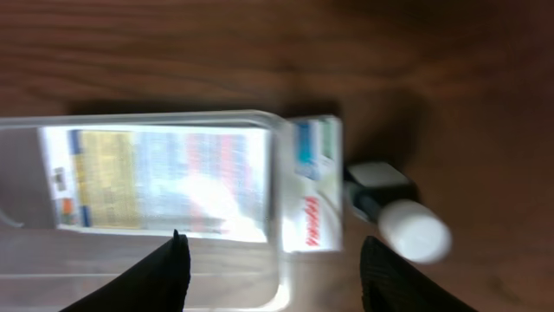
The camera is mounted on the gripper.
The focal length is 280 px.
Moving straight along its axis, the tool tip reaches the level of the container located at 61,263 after fifteen centimetres.
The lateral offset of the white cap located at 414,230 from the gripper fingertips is eight centimetres right.
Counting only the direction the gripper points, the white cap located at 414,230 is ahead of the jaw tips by five centimetres.
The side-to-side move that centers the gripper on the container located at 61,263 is twenty-three centimetres left.
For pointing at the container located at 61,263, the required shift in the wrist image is down.
